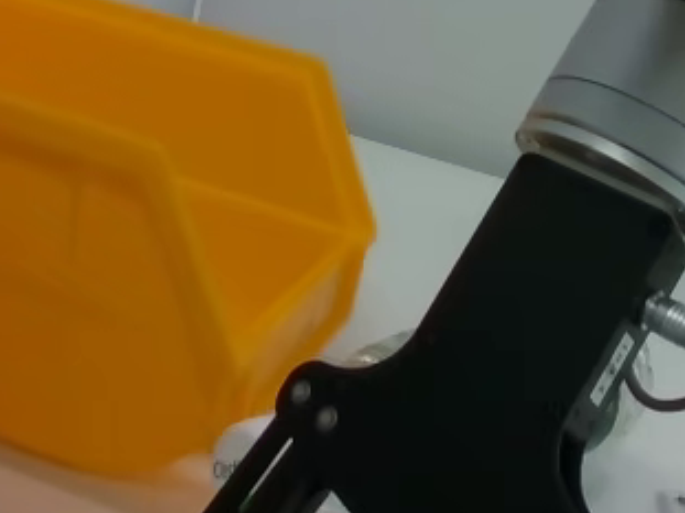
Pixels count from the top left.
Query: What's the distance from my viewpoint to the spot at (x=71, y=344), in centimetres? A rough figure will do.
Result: 42 centimetres
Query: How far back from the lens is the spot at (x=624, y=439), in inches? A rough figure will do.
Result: 21 inches
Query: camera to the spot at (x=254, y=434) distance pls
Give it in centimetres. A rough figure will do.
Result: 40 centimetres
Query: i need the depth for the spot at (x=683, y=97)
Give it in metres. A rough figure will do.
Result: 0.26 metres
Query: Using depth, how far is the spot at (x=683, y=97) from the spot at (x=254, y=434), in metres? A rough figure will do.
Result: 0.19 metres
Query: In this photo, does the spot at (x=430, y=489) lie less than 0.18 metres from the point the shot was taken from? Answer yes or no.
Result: No
